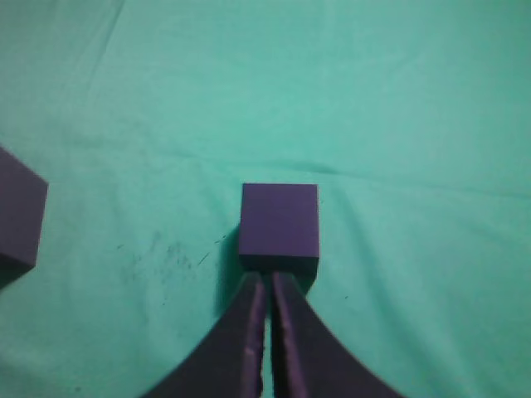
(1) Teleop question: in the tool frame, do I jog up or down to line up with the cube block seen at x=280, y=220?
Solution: down
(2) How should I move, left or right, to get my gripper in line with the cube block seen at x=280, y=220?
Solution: right
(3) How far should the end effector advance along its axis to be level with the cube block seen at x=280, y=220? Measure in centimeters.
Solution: 14.3 centimeters
